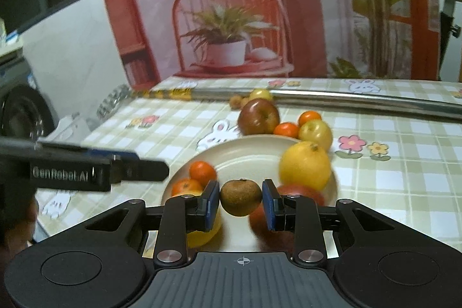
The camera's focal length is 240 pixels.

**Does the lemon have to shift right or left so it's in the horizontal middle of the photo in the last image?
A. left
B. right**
A

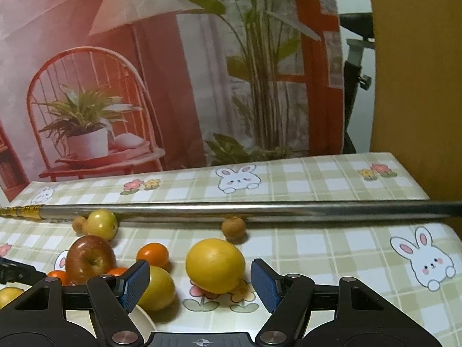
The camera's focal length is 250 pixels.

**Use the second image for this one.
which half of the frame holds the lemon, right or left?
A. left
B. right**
A

